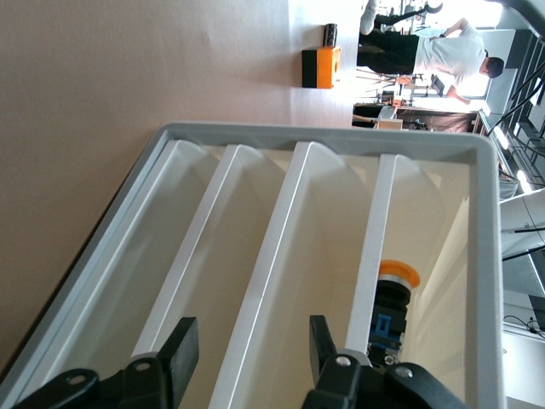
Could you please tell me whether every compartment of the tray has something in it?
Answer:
No, most look empty.
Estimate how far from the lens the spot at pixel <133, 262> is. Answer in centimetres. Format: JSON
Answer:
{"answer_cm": 27.2}
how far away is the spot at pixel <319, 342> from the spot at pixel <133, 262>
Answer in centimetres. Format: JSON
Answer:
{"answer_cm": 19.6}
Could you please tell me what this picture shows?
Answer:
A robot gripper's black fingers reach over a light grey tray with long compartments, one of which holds a black part with an orange top.
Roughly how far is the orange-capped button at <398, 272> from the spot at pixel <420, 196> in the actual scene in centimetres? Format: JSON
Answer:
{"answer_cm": 7.3}
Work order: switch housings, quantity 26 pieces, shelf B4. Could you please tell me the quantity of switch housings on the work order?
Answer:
The quantity is 26 pieces.
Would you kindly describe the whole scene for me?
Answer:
The photo looks into a light grey divided tray on a brown surface, with black gripper fingers at the bottom edge and a black part with an orange top in one compartment. An orange and black object sits on the surface beyond the tray. In the background, which appears turned sideways, a person in a white shirt and dark cap stands in a workspace with bright lights.
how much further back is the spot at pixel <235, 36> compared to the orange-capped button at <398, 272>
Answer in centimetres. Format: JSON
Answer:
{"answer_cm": 17.6}
